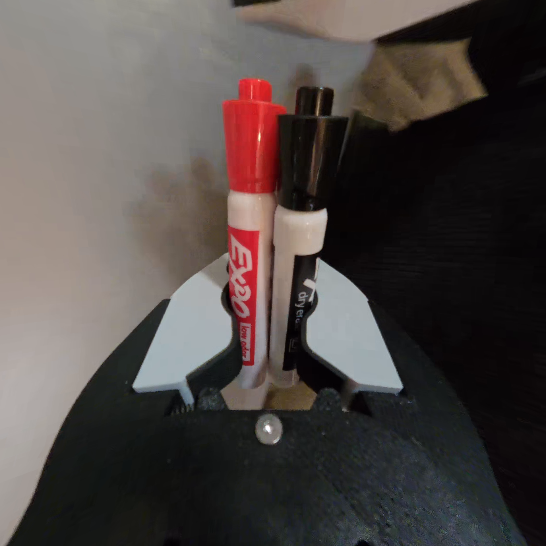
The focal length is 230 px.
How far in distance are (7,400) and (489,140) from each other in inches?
15.08

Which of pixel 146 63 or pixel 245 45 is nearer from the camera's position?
pixel 146 63

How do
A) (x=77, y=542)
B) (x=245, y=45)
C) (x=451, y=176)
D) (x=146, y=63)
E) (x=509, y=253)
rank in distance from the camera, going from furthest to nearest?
(x=451, y=176)
(x=509, y=253)
(x=245, y=45)
(x=146, y=63)
(x=77, y=542)

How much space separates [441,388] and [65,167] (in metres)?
0.184

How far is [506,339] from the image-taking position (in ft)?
0.576

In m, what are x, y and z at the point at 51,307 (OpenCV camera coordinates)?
(-0.129, 0.020, 0.134)

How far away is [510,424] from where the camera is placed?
0.569 feet

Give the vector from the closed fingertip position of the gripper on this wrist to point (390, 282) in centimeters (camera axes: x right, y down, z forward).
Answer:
(11.9, 1.8, 8.5)

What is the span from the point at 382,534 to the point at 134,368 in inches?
2.61

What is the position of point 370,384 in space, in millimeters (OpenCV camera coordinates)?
(27, 31, 63)

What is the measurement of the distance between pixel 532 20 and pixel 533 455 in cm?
33.0

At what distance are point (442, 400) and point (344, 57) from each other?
0.772ft

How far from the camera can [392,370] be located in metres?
0.066

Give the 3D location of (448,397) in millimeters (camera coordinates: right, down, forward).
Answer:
(46, 33, 60)

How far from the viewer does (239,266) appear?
80mm

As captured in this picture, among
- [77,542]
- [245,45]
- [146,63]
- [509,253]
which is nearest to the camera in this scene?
[77,542]

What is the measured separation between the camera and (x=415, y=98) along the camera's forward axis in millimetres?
207

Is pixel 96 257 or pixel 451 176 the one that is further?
pixel 451 176

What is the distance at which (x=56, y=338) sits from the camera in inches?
5.50

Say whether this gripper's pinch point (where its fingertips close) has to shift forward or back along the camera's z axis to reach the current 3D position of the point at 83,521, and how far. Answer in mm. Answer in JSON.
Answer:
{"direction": "back", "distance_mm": 106}

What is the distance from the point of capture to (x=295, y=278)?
0.079 meters

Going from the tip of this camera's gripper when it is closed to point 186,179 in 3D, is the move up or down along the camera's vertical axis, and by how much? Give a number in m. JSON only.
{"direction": "up", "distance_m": 0.052}

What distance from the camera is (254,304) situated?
8.7 centimetres

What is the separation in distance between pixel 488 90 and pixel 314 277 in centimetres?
27.3

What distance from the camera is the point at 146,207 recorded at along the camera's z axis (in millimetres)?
142

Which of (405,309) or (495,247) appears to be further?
(405,309)

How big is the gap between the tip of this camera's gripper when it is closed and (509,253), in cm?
18.5
